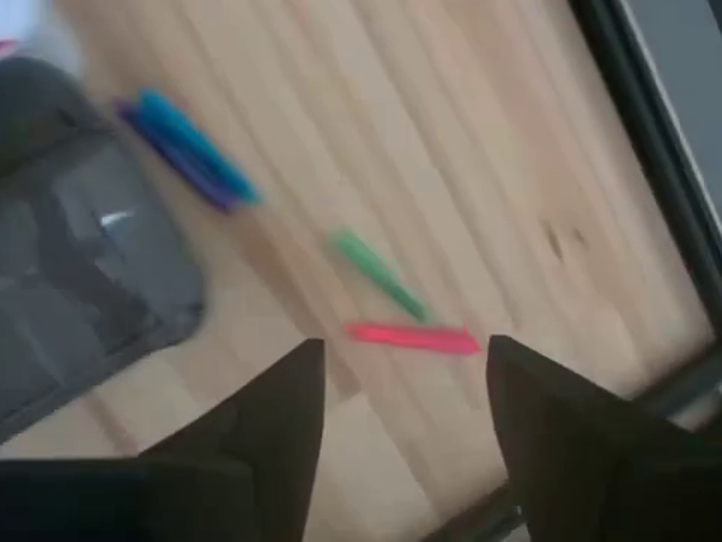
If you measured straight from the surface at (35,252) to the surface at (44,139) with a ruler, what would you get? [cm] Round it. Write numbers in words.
six centimetres

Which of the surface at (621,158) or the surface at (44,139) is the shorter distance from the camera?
the surface at (44,139)

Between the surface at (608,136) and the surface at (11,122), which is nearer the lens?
the surface at (11,122)

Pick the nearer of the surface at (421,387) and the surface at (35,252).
the surface at (35,252)

